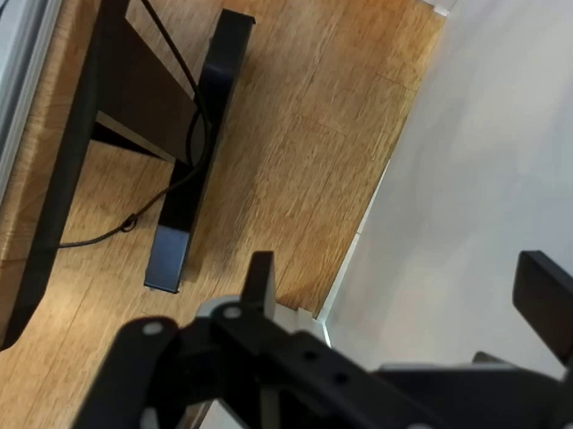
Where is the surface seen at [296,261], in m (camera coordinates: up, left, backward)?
(-0.121, -0.027, -1.139)

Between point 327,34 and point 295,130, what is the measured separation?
260mm

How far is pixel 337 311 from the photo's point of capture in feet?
3.286

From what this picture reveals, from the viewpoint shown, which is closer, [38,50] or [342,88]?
[38,50]

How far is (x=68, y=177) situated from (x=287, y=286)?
0.757m

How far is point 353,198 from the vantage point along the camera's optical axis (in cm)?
113.4

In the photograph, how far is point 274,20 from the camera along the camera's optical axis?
3.777 ft

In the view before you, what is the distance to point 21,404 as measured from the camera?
45.81 inches

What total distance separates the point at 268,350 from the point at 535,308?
0.318ft

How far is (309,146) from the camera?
3.752ft

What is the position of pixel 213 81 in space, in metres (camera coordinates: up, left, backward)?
(0.304, 0.165, -1.038)

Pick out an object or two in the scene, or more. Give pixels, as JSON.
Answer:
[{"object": "loose cable", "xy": [162, 195]}]

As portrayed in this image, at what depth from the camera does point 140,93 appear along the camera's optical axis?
57.7 cm

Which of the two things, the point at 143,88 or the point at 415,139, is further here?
the point at 415,139

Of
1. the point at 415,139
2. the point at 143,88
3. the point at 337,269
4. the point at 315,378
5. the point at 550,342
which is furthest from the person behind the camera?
the point at 337,269

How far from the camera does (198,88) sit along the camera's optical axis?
3.257 ft

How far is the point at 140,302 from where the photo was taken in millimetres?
1156

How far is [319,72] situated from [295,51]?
0.268 feet
